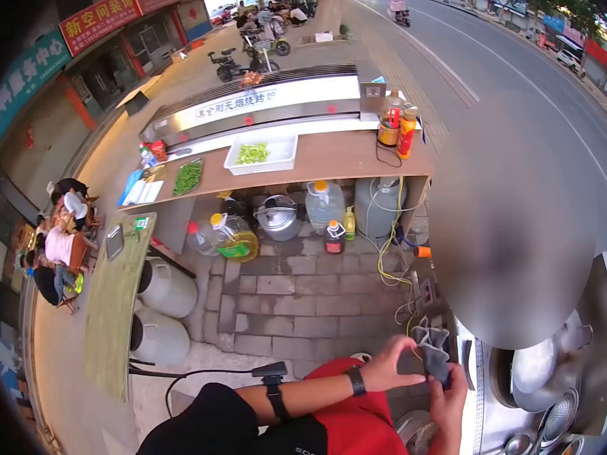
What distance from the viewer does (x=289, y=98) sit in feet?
3.369

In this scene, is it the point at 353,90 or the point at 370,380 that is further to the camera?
the point at 353,90

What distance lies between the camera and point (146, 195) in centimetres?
112.9

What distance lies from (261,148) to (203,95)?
563mm

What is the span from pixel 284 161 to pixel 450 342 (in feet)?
3.251

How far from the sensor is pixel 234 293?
1598 mm

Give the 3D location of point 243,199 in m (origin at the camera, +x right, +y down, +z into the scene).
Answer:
(-0.437, -0.201, 1.636)

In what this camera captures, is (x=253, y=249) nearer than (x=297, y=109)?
No

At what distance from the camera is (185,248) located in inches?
67.80

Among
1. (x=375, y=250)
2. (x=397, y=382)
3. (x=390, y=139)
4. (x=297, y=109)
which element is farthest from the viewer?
(x=375, y=250)

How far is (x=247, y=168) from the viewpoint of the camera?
3.476 ft

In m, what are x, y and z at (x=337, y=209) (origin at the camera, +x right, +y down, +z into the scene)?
(0.224, -0.117, 1.529)

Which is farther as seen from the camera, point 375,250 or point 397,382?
point 375,250

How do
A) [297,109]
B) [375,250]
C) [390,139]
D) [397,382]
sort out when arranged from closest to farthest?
[397,382], [390,139], [297,109], [375,250]

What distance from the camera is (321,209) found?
1547 mm

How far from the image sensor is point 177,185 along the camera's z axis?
109.0 cm

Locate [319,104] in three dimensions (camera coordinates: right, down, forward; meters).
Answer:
(0.069, -0.614, 1.051)

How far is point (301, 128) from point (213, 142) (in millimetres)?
494

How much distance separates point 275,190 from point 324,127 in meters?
0.686

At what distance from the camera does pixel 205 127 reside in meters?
1.151

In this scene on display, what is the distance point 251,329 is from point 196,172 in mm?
1039

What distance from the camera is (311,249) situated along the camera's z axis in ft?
5.545

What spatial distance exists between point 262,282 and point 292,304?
269 mm
